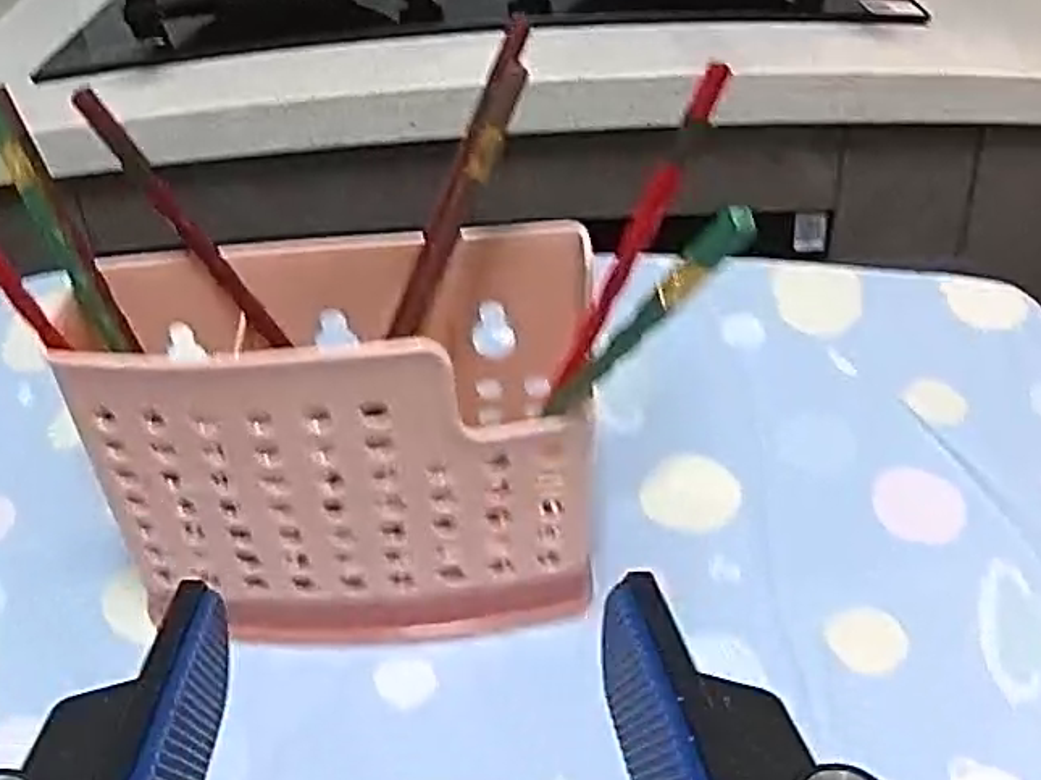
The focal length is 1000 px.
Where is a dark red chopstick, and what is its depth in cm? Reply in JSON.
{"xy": [99, 117], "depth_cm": 32.2}
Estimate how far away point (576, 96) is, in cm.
67.1
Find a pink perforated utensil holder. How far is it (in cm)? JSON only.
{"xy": [349, 488], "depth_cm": 34.0}
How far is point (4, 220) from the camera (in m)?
0.762
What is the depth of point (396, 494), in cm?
34.2
